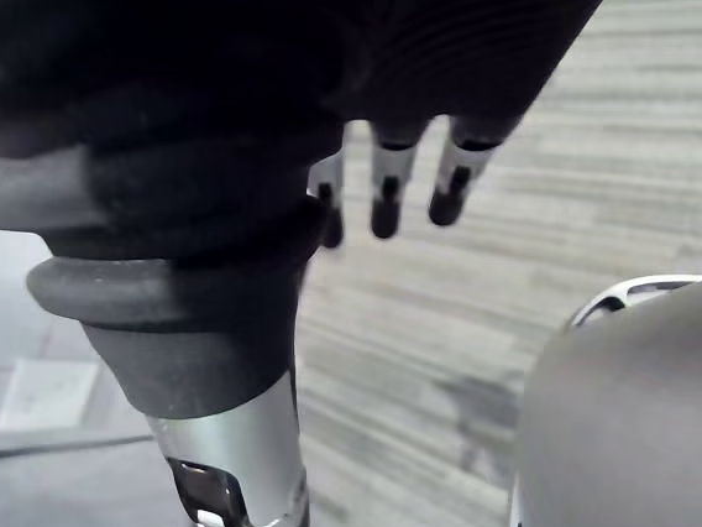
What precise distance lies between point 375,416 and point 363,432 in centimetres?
3.4

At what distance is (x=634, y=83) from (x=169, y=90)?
74.7cm

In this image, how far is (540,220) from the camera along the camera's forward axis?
589 mm

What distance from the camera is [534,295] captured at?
22.24 inches

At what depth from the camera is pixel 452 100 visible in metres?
0.084

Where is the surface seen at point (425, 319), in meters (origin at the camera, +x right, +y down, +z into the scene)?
(0.127, 0.095, 0.628)

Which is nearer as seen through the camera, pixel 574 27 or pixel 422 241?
pixel 574 27

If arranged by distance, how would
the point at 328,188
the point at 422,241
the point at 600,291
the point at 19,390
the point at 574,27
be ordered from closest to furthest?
the point at 574,27, the point at 328,188, the point at 19,390, the point at 600,291, the point at 422,241

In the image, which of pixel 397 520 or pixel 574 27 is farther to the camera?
pixel 397 520

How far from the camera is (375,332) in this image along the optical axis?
66.4 cm

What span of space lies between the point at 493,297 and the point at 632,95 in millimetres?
370

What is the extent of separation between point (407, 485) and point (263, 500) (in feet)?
1.921

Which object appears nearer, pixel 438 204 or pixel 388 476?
pixel 438 204

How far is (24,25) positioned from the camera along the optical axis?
0.126 feet

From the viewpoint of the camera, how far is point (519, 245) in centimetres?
59.3

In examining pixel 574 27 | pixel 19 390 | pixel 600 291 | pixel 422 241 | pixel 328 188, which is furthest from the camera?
pixel 422 241

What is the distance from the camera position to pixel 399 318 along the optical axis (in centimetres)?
64.9

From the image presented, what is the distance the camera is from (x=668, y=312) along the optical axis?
167mm

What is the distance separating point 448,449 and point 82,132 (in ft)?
2.045

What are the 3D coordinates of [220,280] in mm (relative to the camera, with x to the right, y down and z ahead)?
(-20, 3, 58)

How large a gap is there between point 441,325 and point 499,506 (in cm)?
26.7

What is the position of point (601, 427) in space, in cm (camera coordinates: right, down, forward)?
(11.5, 7.5, 16.7)

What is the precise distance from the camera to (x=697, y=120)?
53.0 centimetres
